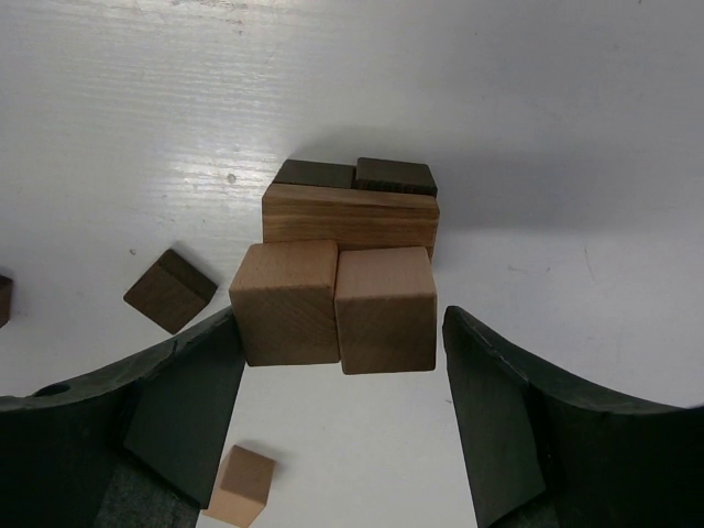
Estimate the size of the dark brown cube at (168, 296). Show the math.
Real size: about 3.2 cm
Edge pixels: (150, 319), (192, 266)
Size in pixels = sqrt((192 - 150)^2 + (319 - 266)^2) = 68 px
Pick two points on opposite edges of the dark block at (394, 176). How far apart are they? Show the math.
Real size: about 2.9 cm
Edge pixels: (356, 172), (434, 181)
Size in pixels = sqrt((434 - 356)^2 + (181 - 172)^2) = 79 px
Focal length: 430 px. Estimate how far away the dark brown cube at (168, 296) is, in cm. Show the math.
Depth = focal length * real size / size in pixels = 430 * 3.2 / 68 = 20.2 cm
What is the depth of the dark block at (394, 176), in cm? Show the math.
Depth = focal length * real size / size in pixels = 430 * 2.9 / 79 = 15.8 cm
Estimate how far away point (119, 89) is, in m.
0.167
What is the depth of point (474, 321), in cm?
12.6
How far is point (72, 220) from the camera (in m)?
0.194
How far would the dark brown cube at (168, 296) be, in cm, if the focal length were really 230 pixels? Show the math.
Depth = focal length * real size / size in pixels = 230 * 3.2 / 68 = 10.8 cm
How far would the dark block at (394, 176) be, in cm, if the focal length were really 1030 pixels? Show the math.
Depth = focal length * real size / size in pixels = 1030 * 2.9 / 79 = 37.8 cm
